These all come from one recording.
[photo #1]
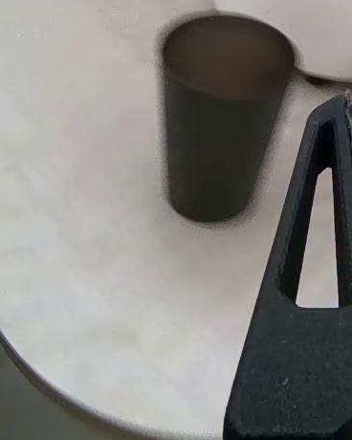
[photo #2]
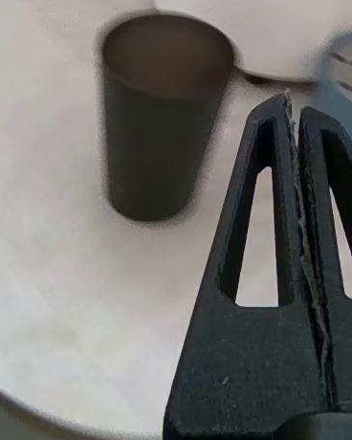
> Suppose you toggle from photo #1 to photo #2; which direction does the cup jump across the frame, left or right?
left
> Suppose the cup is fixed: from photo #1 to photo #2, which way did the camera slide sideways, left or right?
right
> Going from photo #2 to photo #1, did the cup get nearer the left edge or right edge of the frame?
right edge
